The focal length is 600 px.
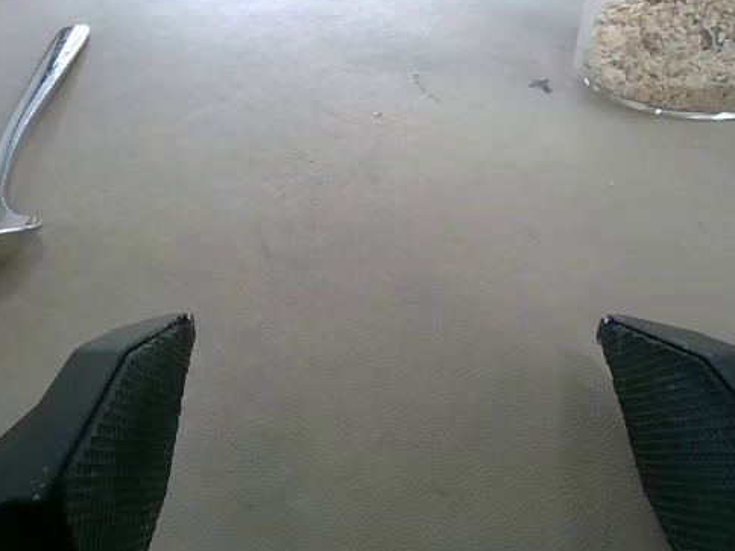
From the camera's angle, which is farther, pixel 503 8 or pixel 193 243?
pixel 503 8

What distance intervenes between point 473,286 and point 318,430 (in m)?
0.047

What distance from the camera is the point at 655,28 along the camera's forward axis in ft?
0.548

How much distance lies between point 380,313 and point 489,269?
2.7 centimetres

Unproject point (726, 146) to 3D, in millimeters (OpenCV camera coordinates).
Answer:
(97, -35, 166)

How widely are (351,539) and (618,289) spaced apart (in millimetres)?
76

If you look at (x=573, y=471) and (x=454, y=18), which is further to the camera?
(x=454, y=18)

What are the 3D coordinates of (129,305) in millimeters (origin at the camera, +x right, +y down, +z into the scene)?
(-52, 7, 130)

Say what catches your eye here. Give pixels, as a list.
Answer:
- glass mug (690, 23)

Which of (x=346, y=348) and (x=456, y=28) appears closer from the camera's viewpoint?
(x=346, y=348)

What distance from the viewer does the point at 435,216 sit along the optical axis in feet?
0.481

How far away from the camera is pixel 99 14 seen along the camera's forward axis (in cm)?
23.8

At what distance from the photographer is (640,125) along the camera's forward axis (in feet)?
0.567

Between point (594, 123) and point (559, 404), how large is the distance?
9.7 centimetres

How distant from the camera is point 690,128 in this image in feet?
0.563

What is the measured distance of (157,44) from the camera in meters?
0.217

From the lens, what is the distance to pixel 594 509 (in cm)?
9.6

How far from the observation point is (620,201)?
14.9 cm
